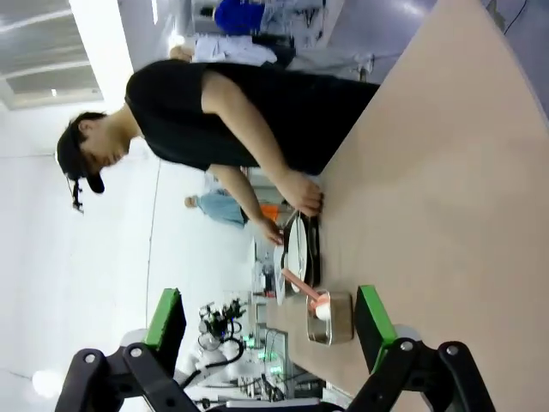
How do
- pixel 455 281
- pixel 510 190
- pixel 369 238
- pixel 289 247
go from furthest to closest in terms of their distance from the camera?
1. pixel 289 247
2. pixel 369 238
3. pixel 455 281
4. pixel 510 190

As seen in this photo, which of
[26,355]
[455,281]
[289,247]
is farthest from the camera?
[26,355]

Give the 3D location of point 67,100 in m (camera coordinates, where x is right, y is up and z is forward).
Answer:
(-2.983, 1.580, 3.547)

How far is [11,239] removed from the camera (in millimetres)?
3606

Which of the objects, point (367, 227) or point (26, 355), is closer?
point (367, 227)

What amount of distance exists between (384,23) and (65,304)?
5172mm

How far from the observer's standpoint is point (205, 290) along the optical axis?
4.67 m

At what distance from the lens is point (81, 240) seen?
4151mm

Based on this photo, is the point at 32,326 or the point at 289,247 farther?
the point at 32,326

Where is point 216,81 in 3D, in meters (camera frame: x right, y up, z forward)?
(-0.161, 0.349, 0.780)

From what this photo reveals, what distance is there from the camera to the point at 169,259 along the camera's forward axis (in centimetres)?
461.1

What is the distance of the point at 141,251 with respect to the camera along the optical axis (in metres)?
4.49

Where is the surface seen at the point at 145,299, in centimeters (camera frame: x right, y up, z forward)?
(-196.9, -131.7, 428.4)

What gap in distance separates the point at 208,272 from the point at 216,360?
12.134 feet

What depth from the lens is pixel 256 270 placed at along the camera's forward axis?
114.45 inches

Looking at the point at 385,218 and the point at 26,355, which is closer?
the point at 385,218

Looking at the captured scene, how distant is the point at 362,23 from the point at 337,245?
7.845 feet

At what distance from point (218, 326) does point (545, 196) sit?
3.973 ft

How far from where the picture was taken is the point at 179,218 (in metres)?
4.88

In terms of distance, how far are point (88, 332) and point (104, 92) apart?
3372 millimetres

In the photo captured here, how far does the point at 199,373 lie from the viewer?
1130 millimetres

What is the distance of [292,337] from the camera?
44.95 inches

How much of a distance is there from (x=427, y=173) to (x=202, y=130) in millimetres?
647
